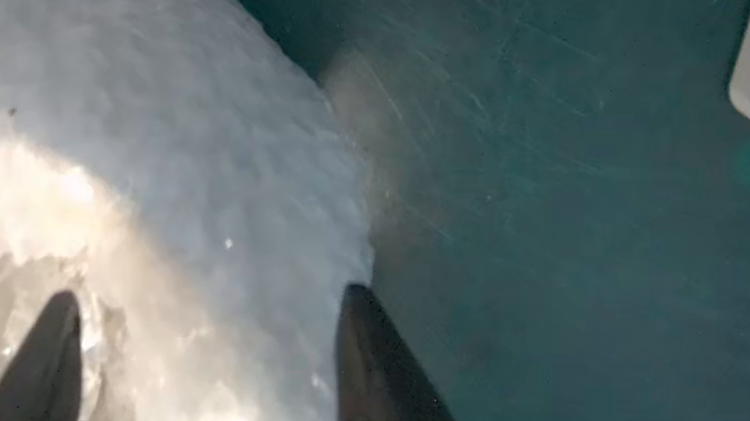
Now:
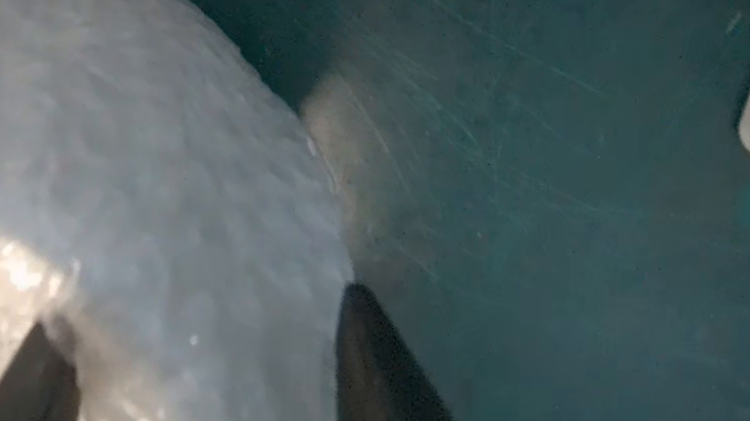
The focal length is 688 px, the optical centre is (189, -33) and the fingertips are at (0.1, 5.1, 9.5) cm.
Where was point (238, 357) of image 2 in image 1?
[266, 262]
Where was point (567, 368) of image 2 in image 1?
[576, 325]
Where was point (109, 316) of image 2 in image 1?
[156, 222]
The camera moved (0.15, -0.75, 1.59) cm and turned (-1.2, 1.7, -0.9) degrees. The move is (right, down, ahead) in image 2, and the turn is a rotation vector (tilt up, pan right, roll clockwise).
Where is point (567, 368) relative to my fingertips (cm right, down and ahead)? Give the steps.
Same point in image 1: (576, 325)
Lens distortion: small
Corrected for the turn = (576, 325) rotated by (1.2, -1.7, 0.9) degrees = (540, 307)
Shift in y = 307 - 368 = -61 px
Pixels from centre = 307 - (-33) = 340 px
Depth = (focal length * move down - pixels from centre * move ahead) / shift = (688 * (-0.75) - 340 * 1.59) / (-61) = (-516 - 540.6) / (-61) = -1056.6 / (-61) = 17.3 cm
Right of the camera ≈ 9.5 cm
Down from the camera ≈ 9.4 cm
Offset = (right, down, depth) - fingertips = (9.5, 9.4, 17.3) - (0.1, 5.1, 9.5) = (9.4, 4.3, 7.8) cm
Would closing now pinch that exact spot? no
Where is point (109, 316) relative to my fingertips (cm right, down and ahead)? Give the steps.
Same point in image 1: (156, 222)
Lens distortion: small
Corrected for the turn = (156, 222) rotated by (1.2, -1.7, 0.9) degrees = (132, 206)
Shift in y = 206 - 316 = -110 px
Pixels from centre = 206 - (-33) = 239 px
Depth = (focal length * move down - pixels from centre * move ahead) / shift = (688 * (-0.75) - 239 * 1.59) / (-110) = (-516 - 380.01) / (-110) = -896.01 / (-110) = 8.1 cm
Right of the camera ≈ -0.9 cm
Down from the camera ≈ 3.9 cm
Offset = (right, down, depth) - fingertips = (-0.9, 3.9, 8.1) - (0.1, 5.1, 9.5) = (-1.0, -1.2, -1.4) cm
Would closing now pinch that exact spot? maybe
